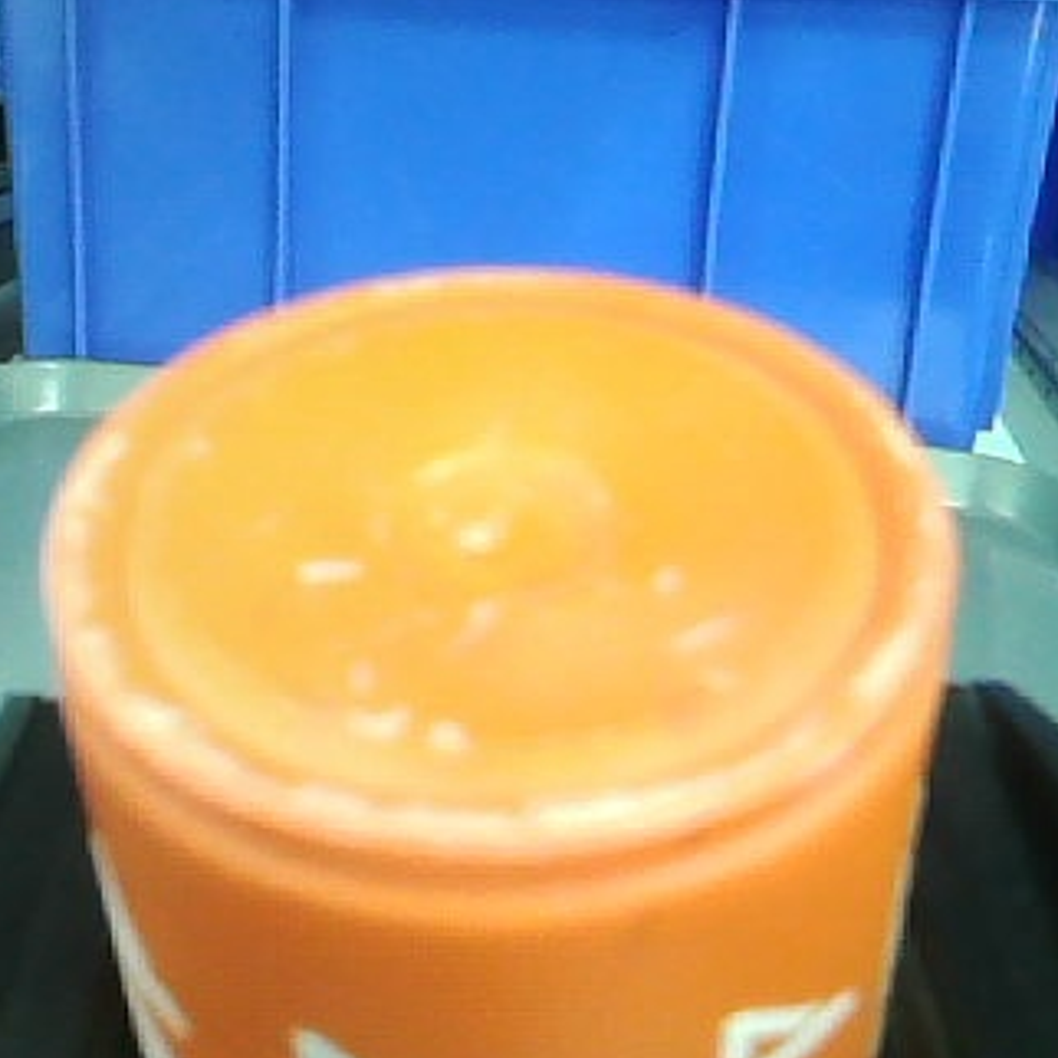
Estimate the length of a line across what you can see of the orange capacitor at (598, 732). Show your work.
Physical span ≈ 4.1 cm
Endpoints: (67, 732), (934, 732)
Span in the image = 934 − 67 = 867 px
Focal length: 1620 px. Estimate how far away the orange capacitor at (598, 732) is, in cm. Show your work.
Depth = focal length × physical span / span in the image = 1620 × 4.1 / 867 = 7.7 cm
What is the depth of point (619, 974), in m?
0.068
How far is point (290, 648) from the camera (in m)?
0.076
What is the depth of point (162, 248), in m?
0.534
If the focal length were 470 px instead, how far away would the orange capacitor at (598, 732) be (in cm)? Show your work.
Depth = focal length × physical span / span in the image = 470 × 4.1 / 867 = 2.2 cm
